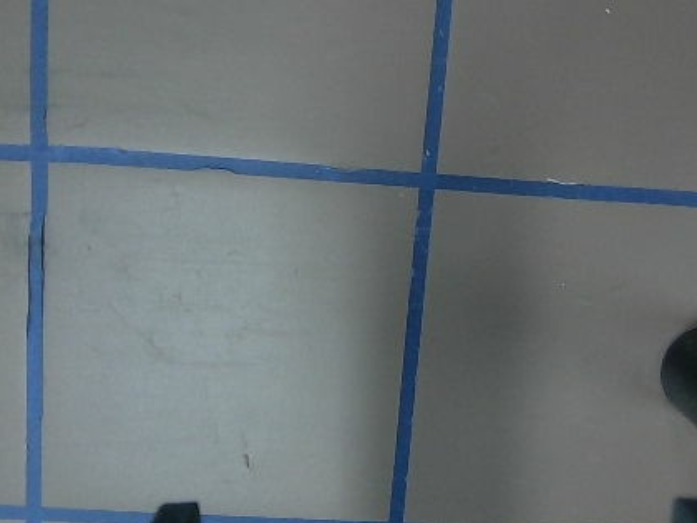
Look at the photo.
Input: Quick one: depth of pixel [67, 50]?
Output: 18.4 inches
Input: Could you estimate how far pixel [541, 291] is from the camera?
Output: 19.8 inches
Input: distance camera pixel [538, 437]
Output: 20.5 inches
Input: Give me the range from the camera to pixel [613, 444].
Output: 20.6 inches
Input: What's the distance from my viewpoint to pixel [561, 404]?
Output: 20.4 inches
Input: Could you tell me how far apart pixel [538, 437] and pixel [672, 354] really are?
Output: 4.1 inches
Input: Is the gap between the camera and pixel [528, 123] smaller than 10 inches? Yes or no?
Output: no
